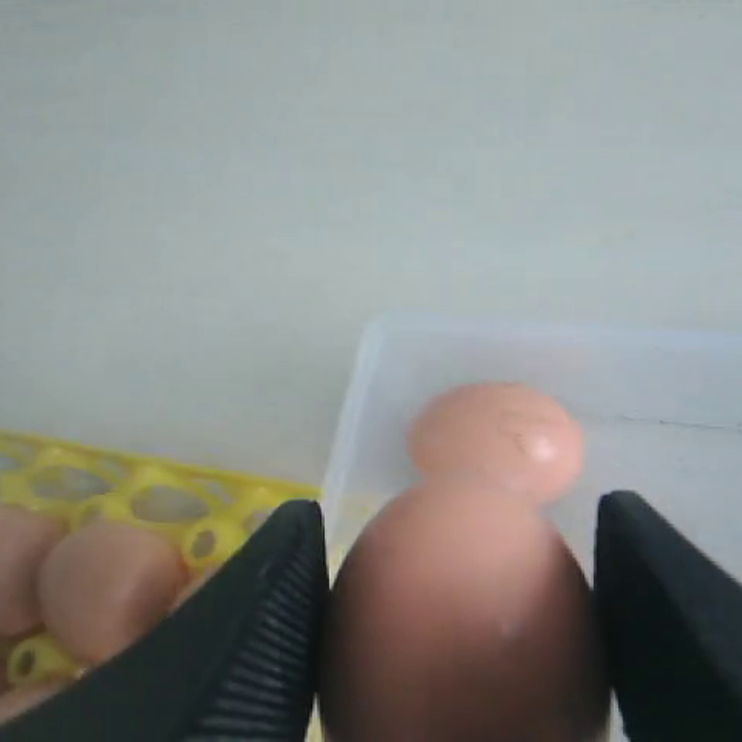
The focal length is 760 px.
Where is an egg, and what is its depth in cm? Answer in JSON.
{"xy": [462, 634], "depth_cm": 9.6}
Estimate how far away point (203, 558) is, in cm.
23.7
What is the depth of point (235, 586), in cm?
9.0
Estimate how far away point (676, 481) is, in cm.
24.0
